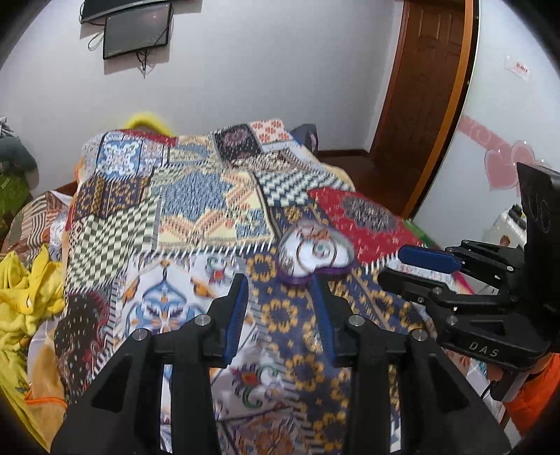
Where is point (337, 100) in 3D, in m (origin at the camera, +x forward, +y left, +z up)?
(1.567, -0.476, 1.060)

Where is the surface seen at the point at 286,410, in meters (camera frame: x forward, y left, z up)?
(0.129, -0.005, -0.153)

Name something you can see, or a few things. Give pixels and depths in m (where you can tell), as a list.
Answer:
- clear heart-shaped jewelry box [315,253]
- patterned bedspread [196,195]: 0.337 m
- dark screen [137,31]
- yellow cloth [25,290]
- wooden door [424,87]: 1.228 m

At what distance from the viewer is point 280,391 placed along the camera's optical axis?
0.144 m

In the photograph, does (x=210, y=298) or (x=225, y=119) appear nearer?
(x=210, y=298)

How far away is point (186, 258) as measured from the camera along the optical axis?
25.5 cm

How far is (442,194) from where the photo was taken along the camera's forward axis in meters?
0.954

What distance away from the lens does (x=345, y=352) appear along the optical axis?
0.060 metres

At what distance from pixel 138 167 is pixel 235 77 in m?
1.026

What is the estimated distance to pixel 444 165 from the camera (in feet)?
2.950

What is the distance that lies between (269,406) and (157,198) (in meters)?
0.342

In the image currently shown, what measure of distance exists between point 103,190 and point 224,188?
32.3 centimetres

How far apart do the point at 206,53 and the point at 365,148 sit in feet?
5.943

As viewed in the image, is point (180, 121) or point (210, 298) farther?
point (180, 121)

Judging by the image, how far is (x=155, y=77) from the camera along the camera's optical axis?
874 mm

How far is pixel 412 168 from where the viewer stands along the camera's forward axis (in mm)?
1605

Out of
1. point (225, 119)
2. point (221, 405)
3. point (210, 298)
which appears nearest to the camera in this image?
point (221, 405)

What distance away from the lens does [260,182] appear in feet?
1.293
